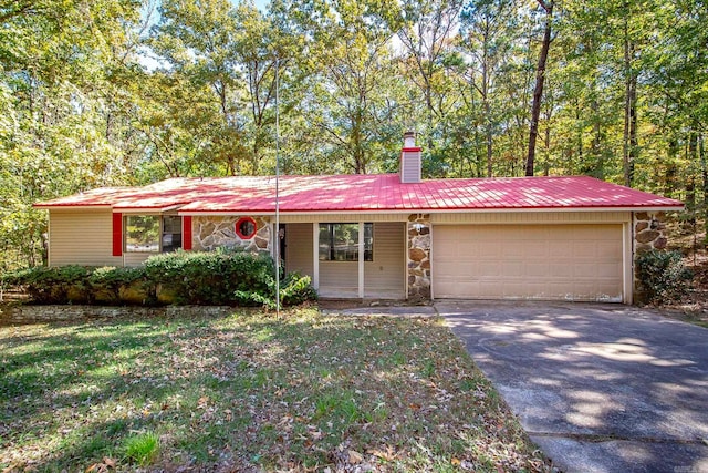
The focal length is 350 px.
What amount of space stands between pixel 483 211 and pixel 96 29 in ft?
37.0

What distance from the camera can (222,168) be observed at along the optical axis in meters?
20.1

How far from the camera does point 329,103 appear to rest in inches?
691

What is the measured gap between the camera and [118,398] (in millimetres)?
3357

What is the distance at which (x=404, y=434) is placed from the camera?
8.89 feet

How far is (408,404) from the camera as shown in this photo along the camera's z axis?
3.18m

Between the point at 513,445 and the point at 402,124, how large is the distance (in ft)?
51.7

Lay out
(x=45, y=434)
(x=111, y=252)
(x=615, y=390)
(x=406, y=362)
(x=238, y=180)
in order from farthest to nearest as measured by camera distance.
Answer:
1. (x=238, y=180)
2. (x=111, y=252)
3. (x=406, y=362)
4. (x=615, y=390)
5. (x=45, y=434)

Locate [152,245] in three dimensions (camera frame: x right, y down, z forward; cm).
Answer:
(-547, 24, 936)

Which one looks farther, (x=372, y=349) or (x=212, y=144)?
(x=212, y=144)

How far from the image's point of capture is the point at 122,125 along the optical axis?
17.9 meters

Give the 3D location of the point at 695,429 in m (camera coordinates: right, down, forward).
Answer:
(2.70, 1.52, 2.73)

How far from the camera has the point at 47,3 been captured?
8.69 metres

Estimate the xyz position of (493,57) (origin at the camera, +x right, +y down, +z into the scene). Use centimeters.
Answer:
(659, -844, 1628)

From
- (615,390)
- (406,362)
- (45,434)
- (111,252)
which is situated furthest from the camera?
(111,252)

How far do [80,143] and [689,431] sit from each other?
12.8 m

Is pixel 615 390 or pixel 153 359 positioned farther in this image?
pixel 153 359

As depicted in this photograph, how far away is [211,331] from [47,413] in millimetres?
2831

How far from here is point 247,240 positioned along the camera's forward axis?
8.72 metres

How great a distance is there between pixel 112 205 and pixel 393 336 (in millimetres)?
8139

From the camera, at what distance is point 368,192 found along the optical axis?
374 inches

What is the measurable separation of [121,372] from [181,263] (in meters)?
3.85
